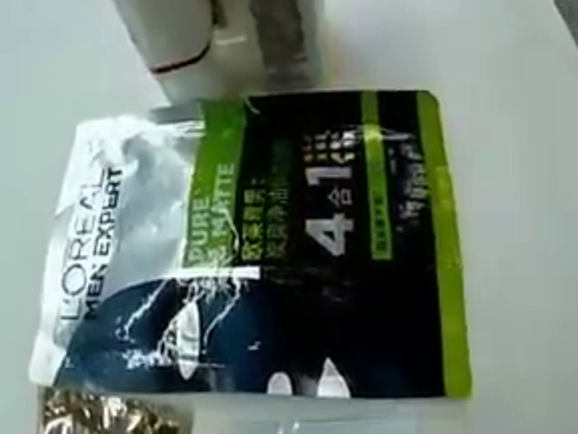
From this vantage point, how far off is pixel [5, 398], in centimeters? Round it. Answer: 13
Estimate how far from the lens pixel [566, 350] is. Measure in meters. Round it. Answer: 0.12
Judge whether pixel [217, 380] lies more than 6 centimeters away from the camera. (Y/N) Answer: Y
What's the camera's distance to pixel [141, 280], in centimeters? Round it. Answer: 15
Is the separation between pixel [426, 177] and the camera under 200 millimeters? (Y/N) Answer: Y
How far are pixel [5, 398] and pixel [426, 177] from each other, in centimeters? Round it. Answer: 19
